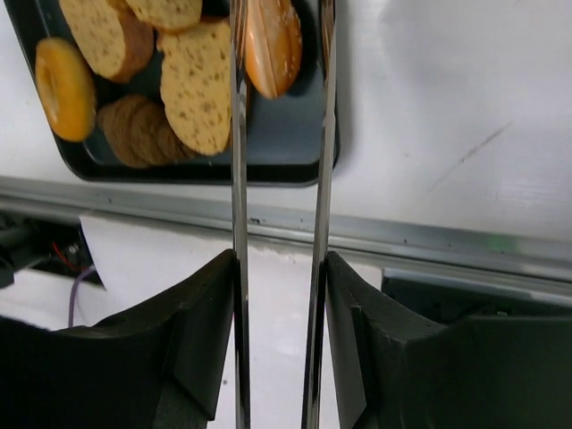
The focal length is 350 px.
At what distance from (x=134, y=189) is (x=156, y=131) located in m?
0.123

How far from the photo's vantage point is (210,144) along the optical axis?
1.060 feet

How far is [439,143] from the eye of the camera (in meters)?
0.269

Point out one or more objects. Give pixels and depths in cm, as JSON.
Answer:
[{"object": "roll", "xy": [272, 40], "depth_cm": 24.1}]

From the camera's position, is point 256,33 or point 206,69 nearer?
point 256,33

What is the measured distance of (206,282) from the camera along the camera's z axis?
0.104 metres

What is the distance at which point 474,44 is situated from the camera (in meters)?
0.235

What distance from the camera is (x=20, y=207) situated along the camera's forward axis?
20.74 inches

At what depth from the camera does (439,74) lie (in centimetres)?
25.0

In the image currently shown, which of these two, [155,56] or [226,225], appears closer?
[155,56]

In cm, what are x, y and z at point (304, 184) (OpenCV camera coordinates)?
(0.9, -2.4, 31.0)

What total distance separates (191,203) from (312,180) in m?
0.163

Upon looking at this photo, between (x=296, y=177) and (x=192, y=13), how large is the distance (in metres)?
0.153

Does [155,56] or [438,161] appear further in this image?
[155,56]

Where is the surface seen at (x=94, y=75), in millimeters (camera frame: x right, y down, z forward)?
(-203, -139, 353)

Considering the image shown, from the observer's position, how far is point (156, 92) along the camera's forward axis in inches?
13.88

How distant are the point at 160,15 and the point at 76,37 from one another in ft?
0.448

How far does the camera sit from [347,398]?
92mm
